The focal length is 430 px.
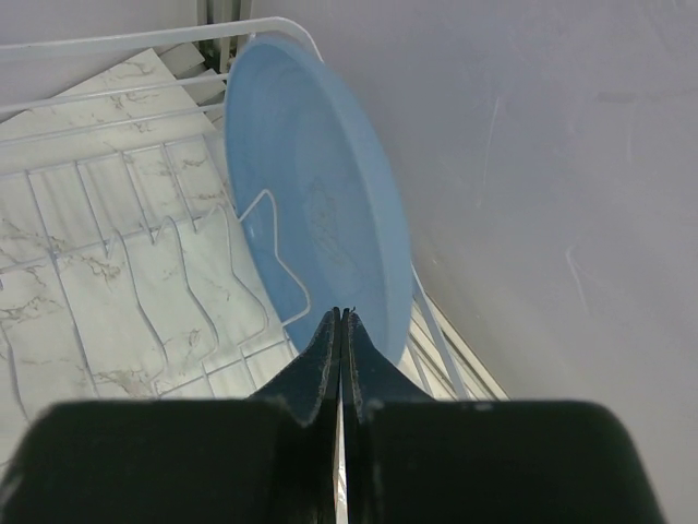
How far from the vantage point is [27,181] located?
0.29 meters

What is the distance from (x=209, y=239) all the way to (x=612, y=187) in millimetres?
262

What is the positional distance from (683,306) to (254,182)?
0.26 m

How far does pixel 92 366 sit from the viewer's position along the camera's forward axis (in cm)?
28.7

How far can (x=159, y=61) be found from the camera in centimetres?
33.7

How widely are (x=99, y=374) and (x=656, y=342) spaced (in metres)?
0.35

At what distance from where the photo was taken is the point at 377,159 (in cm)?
17.4

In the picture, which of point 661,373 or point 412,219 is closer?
point 661,373

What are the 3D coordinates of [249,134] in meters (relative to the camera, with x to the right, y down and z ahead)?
(-0.063, -0.082, 0.273)

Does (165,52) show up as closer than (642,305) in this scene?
No

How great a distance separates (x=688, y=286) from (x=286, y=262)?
8.82 inches

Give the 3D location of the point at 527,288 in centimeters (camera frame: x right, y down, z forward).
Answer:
(12.3, 1.8, 29.1)

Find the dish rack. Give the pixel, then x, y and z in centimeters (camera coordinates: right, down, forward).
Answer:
[109,272], at (-16.8, 0.7, 30.0)

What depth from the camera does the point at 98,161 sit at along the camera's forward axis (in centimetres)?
31.0

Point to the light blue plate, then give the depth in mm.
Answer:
(316, 197), 244 mm

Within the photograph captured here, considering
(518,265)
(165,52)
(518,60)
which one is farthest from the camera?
(165,52)

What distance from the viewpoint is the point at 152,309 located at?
30.4cm

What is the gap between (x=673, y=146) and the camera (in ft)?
0.55

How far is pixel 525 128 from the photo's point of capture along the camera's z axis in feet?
0.71
